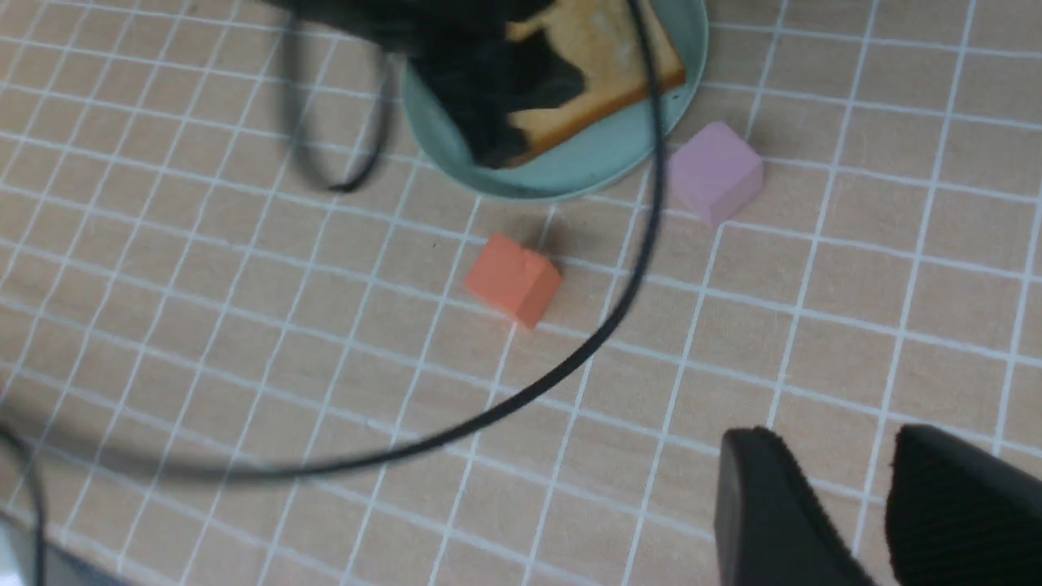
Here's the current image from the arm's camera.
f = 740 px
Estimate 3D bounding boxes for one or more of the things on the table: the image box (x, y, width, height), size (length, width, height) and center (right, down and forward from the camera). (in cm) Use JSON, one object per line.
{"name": "purple block", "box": [668, 121, 96, 108], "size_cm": [4.2, 3.9, 3.6], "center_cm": [10.3, -5.7, 39.2]}
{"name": "orange block", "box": [465, 234, 98, 95], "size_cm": [4.0, 3.6, 3.5], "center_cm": [-0.2, -0.4, 41.0]}

